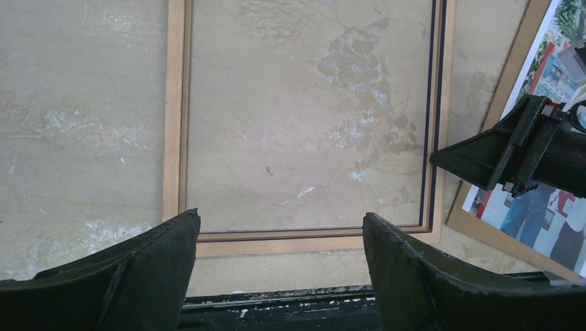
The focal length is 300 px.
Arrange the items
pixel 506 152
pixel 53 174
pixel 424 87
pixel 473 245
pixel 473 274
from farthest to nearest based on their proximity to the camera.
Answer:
pixel 473 245 → pixel 424 87 → pixel 506 152 → pixel 53 174 → pixel 473 274

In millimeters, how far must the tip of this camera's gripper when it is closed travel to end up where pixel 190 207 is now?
194

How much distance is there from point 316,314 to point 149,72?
0.330 meters

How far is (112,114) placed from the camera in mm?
285

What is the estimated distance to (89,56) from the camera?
27.7cm

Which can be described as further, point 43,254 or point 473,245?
point 473,245

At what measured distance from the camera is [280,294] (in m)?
0.347

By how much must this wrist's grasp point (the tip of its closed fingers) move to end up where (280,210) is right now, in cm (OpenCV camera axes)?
(-1.1, 2.4, 19.2)

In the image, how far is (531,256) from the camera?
1.497 feet

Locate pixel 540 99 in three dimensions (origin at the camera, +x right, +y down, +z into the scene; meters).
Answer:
(0.228, -0.065, 0.276)

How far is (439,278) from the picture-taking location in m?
0.071

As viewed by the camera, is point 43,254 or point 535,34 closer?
point 43,254

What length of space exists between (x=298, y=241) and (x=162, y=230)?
0.250 m

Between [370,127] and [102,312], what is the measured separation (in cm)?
33.7

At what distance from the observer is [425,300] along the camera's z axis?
7.9cm

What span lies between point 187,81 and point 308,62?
134mm

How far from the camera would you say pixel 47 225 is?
275 mm

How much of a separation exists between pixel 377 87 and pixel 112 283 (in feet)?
1.150

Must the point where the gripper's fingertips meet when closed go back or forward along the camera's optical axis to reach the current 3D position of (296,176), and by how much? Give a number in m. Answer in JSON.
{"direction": "forward", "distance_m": 0.194}

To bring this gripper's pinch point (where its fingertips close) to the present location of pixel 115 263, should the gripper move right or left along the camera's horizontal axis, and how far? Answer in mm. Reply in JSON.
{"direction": "left", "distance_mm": 42}

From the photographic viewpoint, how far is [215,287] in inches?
12.73

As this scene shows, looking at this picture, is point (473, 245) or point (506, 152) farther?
point (473, 245)

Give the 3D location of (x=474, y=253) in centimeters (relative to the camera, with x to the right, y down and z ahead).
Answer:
(25.7, 12.4, 42.8)

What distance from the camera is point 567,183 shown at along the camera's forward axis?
0.277 metres

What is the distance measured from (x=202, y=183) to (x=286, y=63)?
0.527 feet

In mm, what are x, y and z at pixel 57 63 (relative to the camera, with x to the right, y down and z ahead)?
(-222, -97, 270)

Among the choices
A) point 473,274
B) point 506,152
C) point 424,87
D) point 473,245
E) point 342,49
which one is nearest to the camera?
point 473,274
